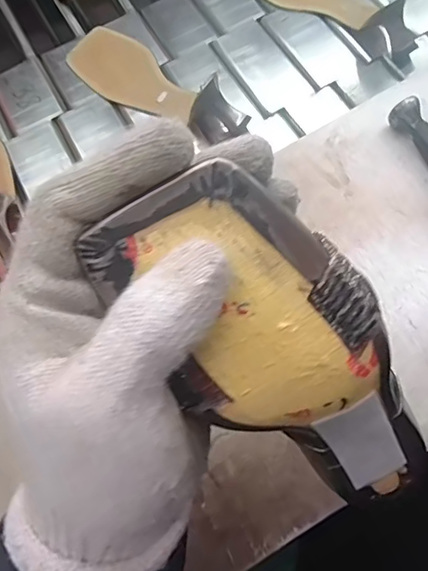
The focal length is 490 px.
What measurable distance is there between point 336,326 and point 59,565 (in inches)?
4.84

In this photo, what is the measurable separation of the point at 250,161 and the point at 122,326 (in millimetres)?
72

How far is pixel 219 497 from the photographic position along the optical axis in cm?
33.1

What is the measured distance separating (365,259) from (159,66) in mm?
322

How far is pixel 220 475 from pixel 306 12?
492mm

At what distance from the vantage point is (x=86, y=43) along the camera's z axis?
21.32 inches

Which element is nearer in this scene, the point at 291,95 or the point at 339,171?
the point at 339,171

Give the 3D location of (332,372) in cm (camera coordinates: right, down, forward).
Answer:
(4.5, 3.2, 18.6)

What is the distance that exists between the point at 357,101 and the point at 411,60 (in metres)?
0.086

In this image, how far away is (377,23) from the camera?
0.485 meters

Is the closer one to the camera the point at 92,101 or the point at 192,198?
the point at 192,198

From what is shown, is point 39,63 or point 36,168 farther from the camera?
point 39,63

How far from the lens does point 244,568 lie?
0.319 meters

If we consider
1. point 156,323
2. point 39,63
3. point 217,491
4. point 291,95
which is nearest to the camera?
point 156,323

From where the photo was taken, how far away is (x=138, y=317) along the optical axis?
0.490ft

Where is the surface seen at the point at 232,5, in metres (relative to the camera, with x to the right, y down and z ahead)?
(0.023, -0.331, 0.557)

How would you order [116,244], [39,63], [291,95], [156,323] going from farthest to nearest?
1. [39,63]
2. [291,95]
3. [116,244]
4. [156,323]

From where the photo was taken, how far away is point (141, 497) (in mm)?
158

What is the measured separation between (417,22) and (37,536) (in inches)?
22.88

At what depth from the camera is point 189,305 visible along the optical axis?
15.2 centimetres

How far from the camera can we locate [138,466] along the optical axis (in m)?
0.155

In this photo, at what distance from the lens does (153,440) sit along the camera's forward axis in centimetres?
15.7

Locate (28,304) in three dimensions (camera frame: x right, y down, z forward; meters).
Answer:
(-0.061, 0.006, 0.170)
